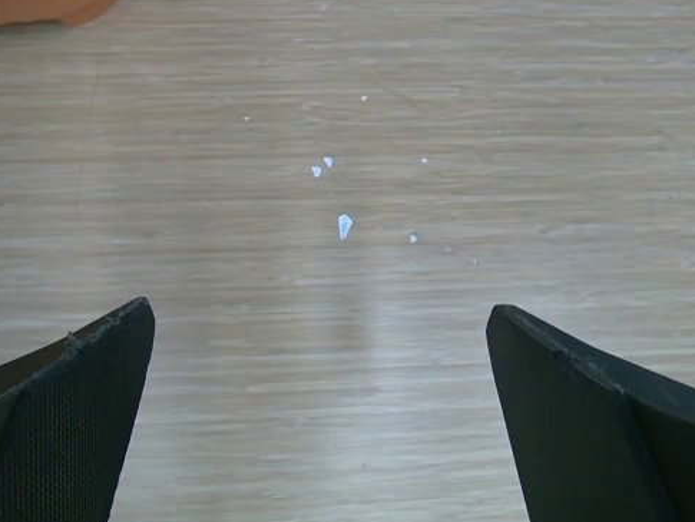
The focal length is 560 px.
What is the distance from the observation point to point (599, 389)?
0.092m

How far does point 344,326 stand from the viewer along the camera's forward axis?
1.211 ft

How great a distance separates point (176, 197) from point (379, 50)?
17.1 cm

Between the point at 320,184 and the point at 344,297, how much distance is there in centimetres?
7.7

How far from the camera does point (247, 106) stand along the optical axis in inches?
14.86

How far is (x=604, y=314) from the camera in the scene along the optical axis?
1.254 ft

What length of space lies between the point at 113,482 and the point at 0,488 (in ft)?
0.151

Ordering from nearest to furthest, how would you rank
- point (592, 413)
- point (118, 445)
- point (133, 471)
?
point (592, 413) < point (118, 445) < point (133, 471)

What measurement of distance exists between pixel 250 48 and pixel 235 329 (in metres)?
0.191

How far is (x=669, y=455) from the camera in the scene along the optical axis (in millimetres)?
74

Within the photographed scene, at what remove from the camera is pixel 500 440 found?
370 millimetres

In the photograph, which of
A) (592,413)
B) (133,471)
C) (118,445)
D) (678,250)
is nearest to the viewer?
(592,413)

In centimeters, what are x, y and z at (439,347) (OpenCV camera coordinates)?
(6.0, 5.7, 37.2)

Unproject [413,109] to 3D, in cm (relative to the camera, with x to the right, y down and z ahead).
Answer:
(4.5, -10.4, 38.6)

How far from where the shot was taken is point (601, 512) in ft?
0.303

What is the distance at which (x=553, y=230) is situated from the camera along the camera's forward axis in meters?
0.385

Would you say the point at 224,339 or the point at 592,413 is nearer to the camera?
the point at 592,413

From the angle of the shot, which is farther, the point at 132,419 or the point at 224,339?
the point at 224,339

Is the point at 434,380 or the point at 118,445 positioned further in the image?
the point at 434,380

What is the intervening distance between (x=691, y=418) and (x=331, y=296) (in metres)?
0.302

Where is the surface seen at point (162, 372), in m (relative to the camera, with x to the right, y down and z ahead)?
(-0.118, 0.071, 0.358)

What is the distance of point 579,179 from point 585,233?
37 millimetres

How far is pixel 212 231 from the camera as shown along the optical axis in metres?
0.368
